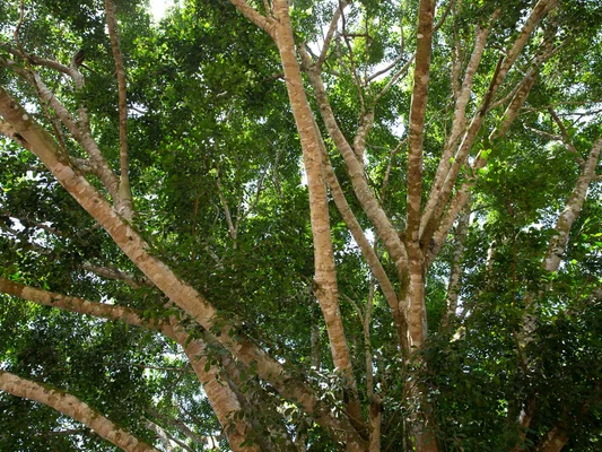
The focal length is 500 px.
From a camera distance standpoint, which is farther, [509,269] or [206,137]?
[206,137]

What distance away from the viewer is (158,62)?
25.5ft

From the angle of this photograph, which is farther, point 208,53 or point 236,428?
point 208,53

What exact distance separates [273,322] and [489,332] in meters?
1.99

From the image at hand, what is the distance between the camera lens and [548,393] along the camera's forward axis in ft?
13.5

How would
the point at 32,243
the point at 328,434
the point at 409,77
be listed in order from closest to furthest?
the point at 328,434, the point at 32,243, the point at 409,77

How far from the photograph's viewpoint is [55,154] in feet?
12.7

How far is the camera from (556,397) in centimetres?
413

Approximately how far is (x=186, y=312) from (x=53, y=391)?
1635 millimetres

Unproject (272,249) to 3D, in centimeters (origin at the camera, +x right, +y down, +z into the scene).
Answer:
(-33, 27, 576)

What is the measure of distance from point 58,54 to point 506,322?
9.59 meters

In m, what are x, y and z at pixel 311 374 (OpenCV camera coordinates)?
(0.08, 1.19, 4.00)

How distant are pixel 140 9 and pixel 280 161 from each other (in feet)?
15.7

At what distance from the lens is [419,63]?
468 centimetres

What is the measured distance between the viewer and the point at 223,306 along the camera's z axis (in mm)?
4320

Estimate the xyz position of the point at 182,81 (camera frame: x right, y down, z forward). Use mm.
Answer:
(-1684, -2045, 7065)

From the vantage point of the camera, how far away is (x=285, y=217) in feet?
22.0

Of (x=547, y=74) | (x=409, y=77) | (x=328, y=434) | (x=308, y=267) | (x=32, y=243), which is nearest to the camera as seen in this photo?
(x=328, y=434)

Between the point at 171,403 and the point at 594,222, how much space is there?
885cm

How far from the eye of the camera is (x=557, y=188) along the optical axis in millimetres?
5065

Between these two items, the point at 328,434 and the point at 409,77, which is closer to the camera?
the point at 328,434

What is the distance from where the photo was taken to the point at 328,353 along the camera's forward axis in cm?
927

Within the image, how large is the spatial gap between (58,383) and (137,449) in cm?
322
